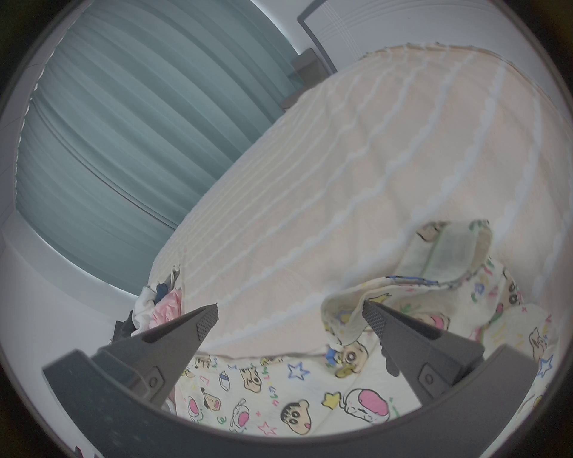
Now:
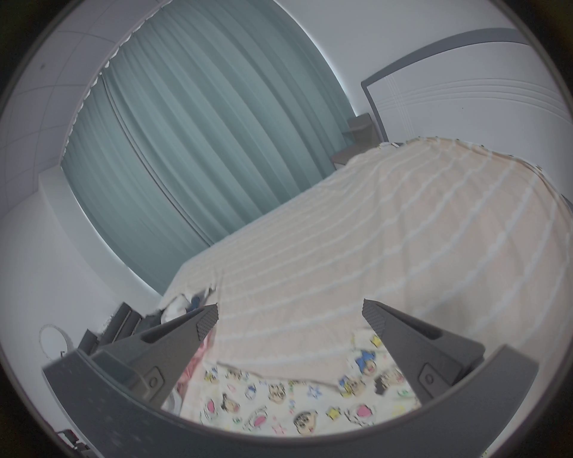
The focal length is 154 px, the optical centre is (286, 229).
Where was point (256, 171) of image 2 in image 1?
[201, 136]
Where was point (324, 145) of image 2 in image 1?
[270, 92]
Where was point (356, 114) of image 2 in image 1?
[299, 53]
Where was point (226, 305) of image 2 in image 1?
[190, 282]
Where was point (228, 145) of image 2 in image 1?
[164, 117]
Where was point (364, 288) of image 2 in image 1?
[332, 206]
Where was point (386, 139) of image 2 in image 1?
[334, 70]
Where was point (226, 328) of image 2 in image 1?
[193, 308]
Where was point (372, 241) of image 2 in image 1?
[331, 154]
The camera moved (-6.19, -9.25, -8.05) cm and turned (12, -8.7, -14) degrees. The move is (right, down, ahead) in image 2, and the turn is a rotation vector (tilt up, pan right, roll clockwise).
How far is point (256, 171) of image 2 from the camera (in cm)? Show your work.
Match in image 1: (201, 136)
Lens distortion: too large to triangulate
Estimated depth: about 119.3 cm
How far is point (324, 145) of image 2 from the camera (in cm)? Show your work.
Match in image 1: (270, 92)
Lens distortion: too large to triangulate
Estimated depth: about 121.1 cm
